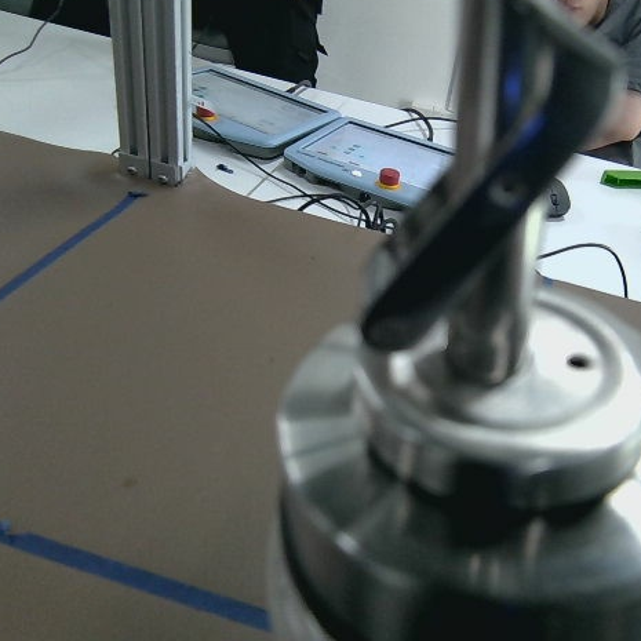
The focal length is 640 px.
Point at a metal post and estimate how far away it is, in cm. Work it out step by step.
Position in the image: (149, 75)
Edges: (116, 83), (191, 81)
Size in pixels = √((191 - 116)² + (83 - 81)²) = 75 px
Actual size ≈ 6.6 cm
Distance from the camera = focal length × actual size / size in pixels = 640 × 6.6 / 75 = 56.3 cm
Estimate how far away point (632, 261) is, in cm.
90.1
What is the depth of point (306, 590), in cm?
14.2
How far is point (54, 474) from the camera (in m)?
0.35
